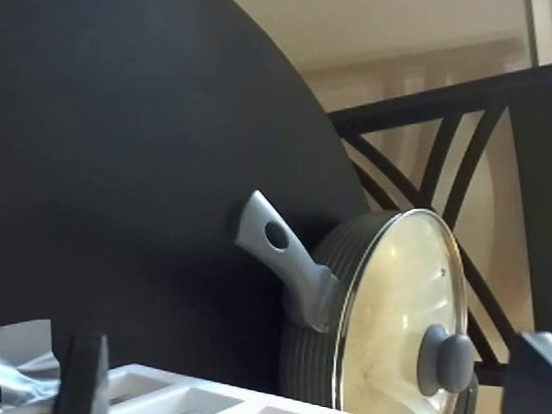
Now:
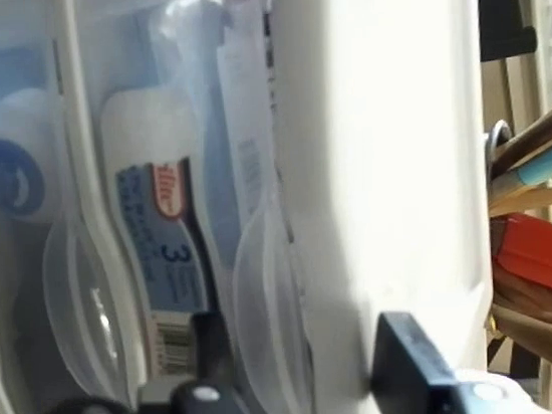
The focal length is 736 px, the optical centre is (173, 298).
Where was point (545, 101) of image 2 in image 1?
out of view
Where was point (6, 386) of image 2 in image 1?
out of view
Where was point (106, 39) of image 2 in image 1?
out of view
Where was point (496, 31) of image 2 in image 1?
out of view
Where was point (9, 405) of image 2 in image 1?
out of view
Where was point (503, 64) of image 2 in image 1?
out of view
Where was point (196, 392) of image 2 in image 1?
on the gripper
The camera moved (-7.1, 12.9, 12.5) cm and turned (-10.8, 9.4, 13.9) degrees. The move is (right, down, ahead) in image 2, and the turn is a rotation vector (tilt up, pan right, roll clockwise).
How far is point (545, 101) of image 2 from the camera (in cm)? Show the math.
In image 1: out of view, so can't triangulate
Depth: about 108.0 cm
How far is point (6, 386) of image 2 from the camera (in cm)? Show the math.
In image 1: out of view, so can't triangulate
Depth: about 21.9 cm
